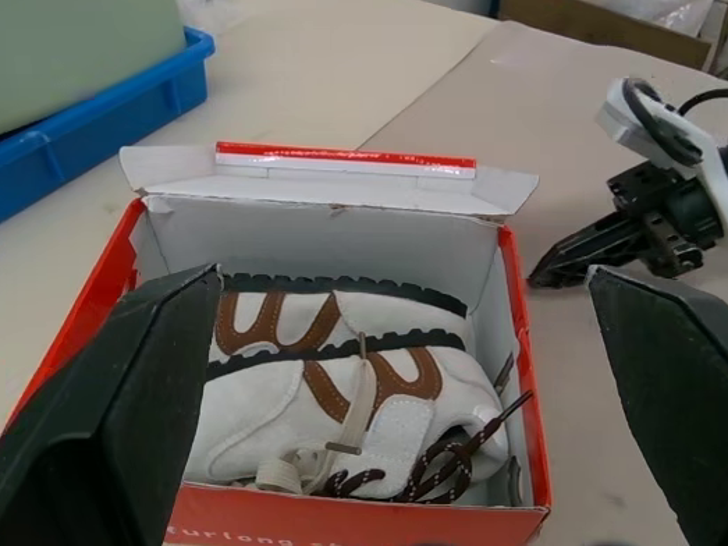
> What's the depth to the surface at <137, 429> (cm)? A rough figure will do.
7 cm.
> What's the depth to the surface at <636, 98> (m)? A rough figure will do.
0.28 m.
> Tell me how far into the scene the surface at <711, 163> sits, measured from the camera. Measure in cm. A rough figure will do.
28 cm.
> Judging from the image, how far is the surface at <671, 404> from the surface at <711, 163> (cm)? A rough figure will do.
26 cm.
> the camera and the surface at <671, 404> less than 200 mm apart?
Yep.
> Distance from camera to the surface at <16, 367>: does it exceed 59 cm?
Nope.
